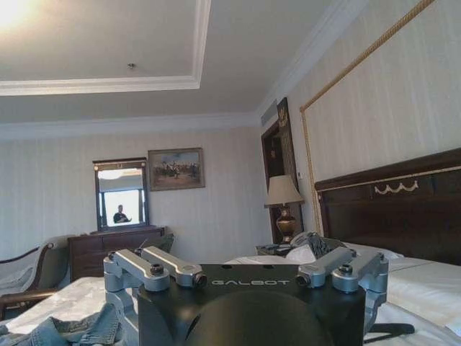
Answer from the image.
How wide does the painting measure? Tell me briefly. About 2.5 ft.
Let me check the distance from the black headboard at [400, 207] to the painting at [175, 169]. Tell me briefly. Roughly 10.2 ft in a straight line.
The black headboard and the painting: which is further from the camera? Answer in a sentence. I think the painting.
